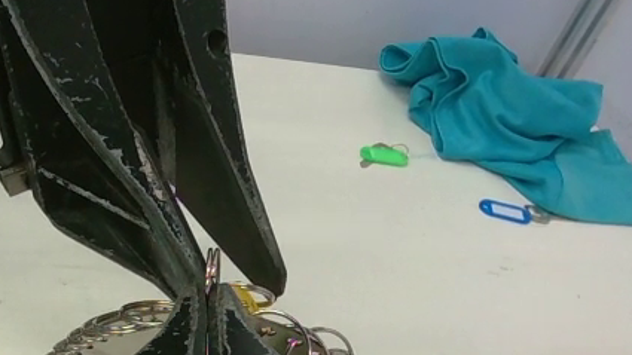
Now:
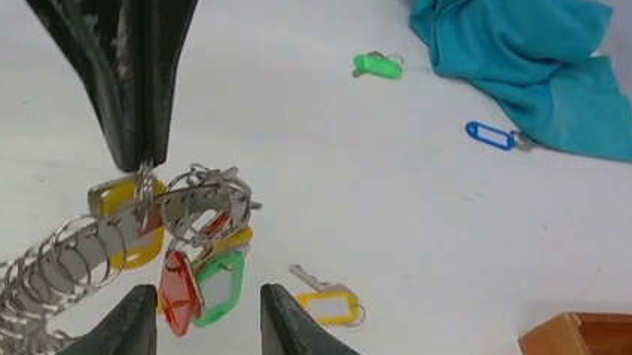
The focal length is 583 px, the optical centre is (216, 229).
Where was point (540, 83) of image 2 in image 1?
[546, 159]
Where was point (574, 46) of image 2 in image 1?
[573, 122]
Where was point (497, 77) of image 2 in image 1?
[502, 157]
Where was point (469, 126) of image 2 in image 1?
[482, 204]
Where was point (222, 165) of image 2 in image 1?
hidden
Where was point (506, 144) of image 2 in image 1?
[522, 218]
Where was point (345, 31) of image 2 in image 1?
[349, 128]
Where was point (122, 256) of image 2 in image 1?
moved
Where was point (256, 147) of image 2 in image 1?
hidden
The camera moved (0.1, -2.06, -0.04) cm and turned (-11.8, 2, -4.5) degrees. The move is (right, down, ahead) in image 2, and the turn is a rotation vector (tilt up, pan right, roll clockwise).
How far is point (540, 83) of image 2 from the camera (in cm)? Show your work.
Same point in image 1: (546, 159)
Lens distortion: small
Corrected for the turn = (546, 159) rotated by (11.8, -2, 4.5) degrees = (542, 62)
Parallax in y = 62 - 83 = -21 px
Pixels from centre = 62 - 229 = -167 px
Depth = (focal length * move down - pixels from centre * move ahead) / parallax = (583 * (-2.06) - (-167) * (-0.04)) / (-21) = (-1200.98 - 6.68) / (-21) = -1207.66 / (-21) = 57.5 cm
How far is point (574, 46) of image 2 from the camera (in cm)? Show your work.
Same point in image 1: (573, 122)
Lens distortion: small
Corrected for the turn = (573, 122) rotated by (11.8, -2, 4.5) degrees = (577, 25)
Parallax in y = 25 - 46 = -21 px
Pixels from centre = 25 - 229 = -204 px
Depth = (focal length * move down - pixels from centre * move ahead) / parallax = (583 * (-2.06) - (-204) * (-0.04)) / (-21) = (-1200.98 - 8.16) / (-21) = -1209.14 / (-21) = 57.6 cm
